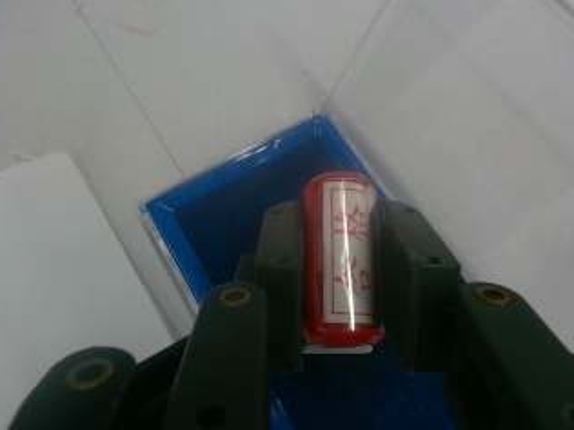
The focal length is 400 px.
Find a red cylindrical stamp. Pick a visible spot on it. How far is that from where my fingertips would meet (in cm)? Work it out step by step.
Where the fingertips would meet: pixel (335, 234), depth ~ 11.2 cm
Red cylindrical stamp: pixel (340, 325), depth ~ 8.4 cm
Forward = object depth - fingertip depth = 8.4 - 11.2 = -2.8 cm
Right of the fingertips ~ -0.1 cm
Down from the fingertips ~ 1.8 cm
Distance = sqrt(forward**2 + right**2 + down**2) = sqrt((-2.8)**2 + (-0.1)**2 + 1.8**2) = 3.3 cm
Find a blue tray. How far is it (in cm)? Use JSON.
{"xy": [355, 390], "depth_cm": 13.3}
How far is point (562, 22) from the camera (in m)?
0.222
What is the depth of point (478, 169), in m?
0.183
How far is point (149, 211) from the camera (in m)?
0.149
